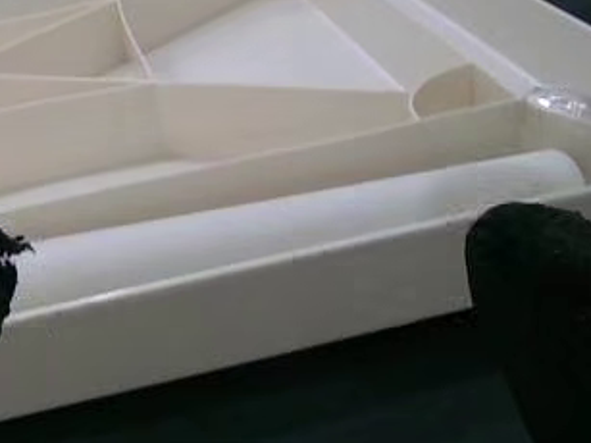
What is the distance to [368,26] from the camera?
34.1 cm

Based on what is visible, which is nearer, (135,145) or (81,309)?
(81,309)

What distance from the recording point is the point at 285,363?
0.21m

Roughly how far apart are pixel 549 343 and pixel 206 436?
0.403 ft

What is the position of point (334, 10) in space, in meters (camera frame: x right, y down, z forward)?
(0.018, -0.100, 0.369)

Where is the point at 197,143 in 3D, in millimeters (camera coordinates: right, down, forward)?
(-34, -27, 267)

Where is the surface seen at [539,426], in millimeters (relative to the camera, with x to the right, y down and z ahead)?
(26, 22, 92)

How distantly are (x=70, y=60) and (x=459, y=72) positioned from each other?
173mm

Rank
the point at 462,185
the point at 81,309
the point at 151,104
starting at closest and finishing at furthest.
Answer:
the point at 81,309 → the point at 462,185 → the point at 151,104

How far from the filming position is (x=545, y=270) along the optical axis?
0.09 m

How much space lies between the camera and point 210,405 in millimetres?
200

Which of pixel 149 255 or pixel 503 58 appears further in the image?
pixel 503 58

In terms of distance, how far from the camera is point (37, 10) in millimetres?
383

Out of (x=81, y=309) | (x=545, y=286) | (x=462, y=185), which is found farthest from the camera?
(x=462, y=185)

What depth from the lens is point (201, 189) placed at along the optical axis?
21.3 cm

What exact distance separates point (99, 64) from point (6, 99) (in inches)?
2.56

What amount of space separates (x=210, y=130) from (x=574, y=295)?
0.635 ft

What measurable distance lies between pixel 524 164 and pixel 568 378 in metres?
0.14

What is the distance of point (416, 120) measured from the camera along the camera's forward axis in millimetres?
224

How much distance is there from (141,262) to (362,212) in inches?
2.25

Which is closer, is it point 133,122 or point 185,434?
point 185,434

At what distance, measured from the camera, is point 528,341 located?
0.09 m

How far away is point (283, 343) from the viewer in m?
0.19
